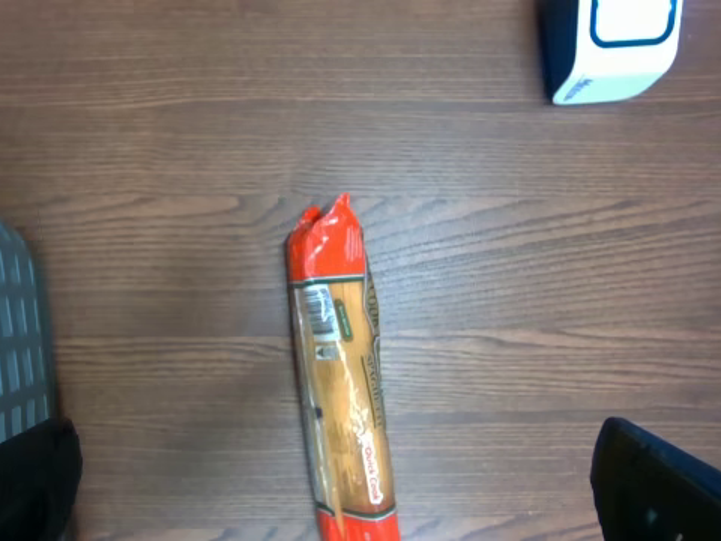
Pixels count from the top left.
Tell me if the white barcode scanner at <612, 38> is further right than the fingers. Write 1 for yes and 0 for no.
1
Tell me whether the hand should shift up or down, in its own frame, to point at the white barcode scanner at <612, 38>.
Up
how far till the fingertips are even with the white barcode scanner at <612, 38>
Roughly 369 mm
